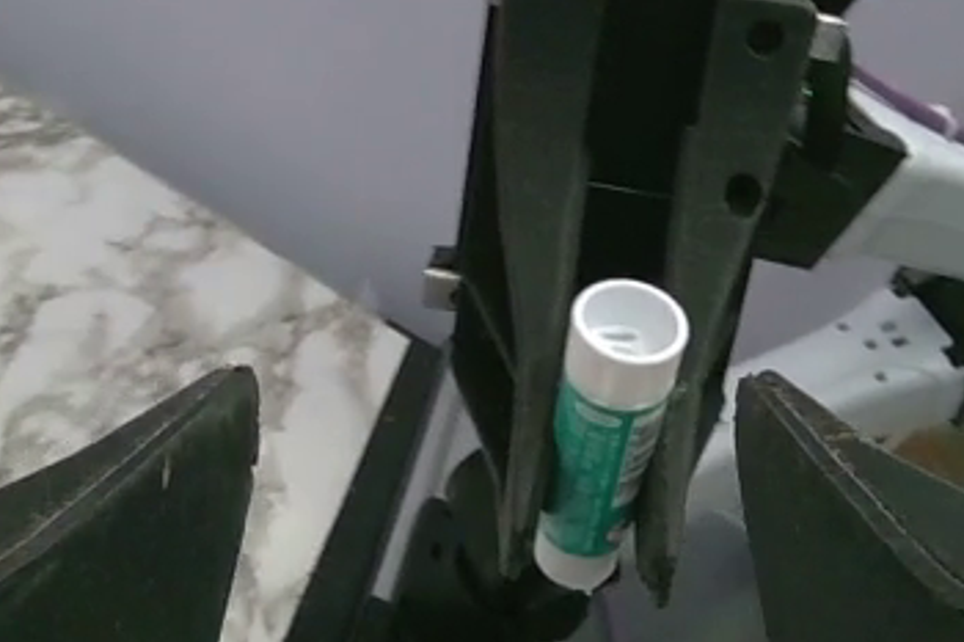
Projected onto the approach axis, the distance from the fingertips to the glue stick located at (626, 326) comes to 3cm.
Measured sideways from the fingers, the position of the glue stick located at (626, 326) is 2cm to the right.
